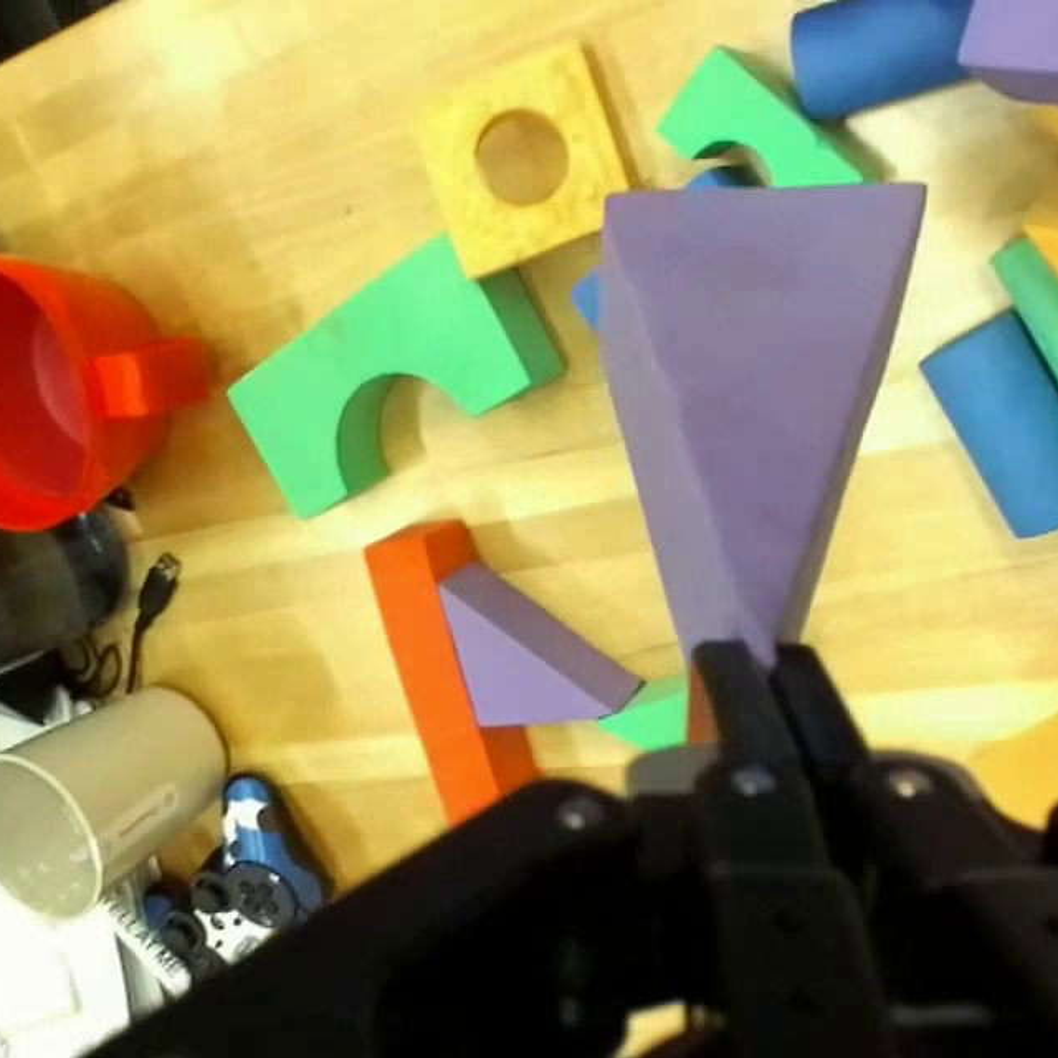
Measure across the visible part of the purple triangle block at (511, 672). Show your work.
Physical span ≈ 6.2 cm
Edge pixels: (476, 722), (552, 618)
Span in the image = √((552 − 476)² + (722 − 618)²) = 129 px
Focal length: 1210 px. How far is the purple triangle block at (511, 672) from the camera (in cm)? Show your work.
Distance from the camera = focal length × physical span / span in the image = 1210 × 6.2 / 129 = 58.2 cm
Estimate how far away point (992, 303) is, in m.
0.46
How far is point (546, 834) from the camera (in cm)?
11.4
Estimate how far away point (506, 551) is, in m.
0.59
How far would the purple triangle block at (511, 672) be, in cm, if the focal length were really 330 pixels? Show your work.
Distance from the camera = focal length × physical span / span in the image = 330 × 6.2 / 129 = 15.9 cm
